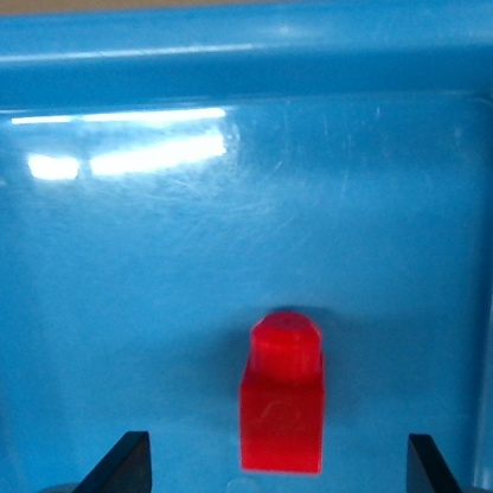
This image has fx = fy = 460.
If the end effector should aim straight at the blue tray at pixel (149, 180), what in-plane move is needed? Left by 48 mm, up by 102 mm
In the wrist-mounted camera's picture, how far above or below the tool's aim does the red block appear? Up by 30 mm
